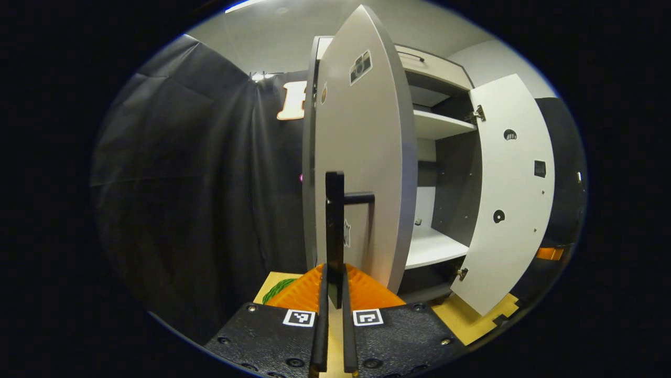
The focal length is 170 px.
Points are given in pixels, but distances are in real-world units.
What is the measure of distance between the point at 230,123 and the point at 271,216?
0.581 m

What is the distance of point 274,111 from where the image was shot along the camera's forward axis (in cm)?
79.7

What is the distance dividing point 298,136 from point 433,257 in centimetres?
82.7

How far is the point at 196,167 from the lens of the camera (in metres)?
0.430

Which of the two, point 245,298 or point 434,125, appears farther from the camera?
point 245,298

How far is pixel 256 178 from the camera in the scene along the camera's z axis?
80.4 cm

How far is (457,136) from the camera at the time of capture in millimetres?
444

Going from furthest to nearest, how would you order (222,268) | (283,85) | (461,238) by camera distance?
1. (283,85)
2. (222,268)
3. (461,238)

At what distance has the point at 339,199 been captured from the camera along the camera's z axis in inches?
4.11

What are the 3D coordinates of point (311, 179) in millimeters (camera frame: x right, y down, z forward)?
(-43, -25, 305)

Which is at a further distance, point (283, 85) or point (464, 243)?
point (283, 85)

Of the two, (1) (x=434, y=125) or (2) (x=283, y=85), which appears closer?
(1) (x=434, y=125)

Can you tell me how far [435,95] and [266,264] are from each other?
127.7 centimetres

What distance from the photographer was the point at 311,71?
28.4 centimetres

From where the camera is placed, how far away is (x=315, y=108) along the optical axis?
0.291 meters

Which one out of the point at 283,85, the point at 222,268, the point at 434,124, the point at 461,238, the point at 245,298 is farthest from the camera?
the point at 283,85

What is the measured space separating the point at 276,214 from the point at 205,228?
0.416 metres

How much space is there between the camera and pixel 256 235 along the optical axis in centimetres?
80.5

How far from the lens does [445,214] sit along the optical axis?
1.789ft

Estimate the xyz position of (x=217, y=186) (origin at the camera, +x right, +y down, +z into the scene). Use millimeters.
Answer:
(-470, -21, 554)

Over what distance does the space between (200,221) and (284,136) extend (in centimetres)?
60.8

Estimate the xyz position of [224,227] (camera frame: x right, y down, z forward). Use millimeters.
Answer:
(-476, 176, 591)

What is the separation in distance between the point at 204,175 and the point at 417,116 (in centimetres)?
71.1
